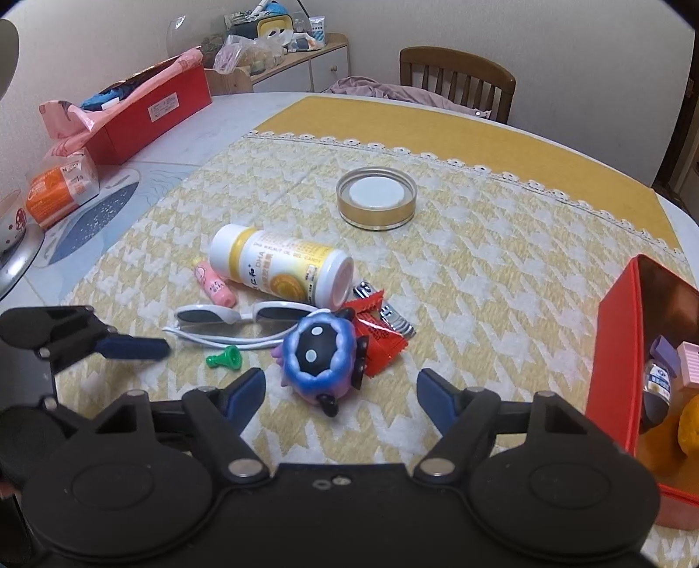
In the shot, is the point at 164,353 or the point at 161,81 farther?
the point at 161,81

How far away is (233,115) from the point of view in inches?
20.99

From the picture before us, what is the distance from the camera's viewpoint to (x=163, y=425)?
0.243ft

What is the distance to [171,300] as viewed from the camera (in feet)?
0.845

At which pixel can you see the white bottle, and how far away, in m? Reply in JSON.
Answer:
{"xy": [280, 268], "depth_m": 0.217}

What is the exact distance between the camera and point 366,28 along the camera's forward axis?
2.873 feet

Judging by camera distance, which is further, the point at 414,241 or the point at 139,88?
the point at 139,88

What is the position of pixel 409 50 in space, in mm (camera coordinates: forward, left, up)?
(870, -233, 858)

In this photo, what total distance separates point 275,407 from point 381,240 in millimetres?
166

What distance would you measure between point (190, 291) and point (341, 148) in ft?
0.872

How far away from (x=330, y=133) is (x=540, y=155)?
1.018 ft

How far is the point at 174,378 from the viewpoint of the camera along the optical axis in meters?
0.212

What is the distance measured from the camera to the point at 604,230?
11.02 inches

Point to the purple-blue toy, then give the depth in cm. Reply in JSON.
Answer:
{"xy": [320, 355], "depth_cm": 16.9}

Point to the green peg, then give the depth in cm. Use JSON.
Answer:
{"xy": [225, 355], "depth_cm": 21.2}

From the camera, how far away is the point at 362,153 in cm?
38.1

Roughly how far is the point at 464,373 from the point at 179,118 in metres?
0.709

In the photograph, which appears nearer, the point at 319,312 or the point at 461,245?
the point at 319,312

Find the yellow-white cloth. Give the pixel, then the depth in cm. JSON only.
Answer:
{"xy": [481, 262], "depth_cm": 26.1}

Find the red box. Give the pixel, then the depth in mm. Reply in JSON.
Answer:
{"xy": [616, 349], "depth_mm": 162}

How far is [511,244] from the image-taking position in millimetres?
272

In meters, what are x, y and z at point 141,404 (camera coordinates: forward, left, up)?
(0.073, 0.055, -0.029)

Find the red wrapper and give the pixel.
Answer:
(375, 345)
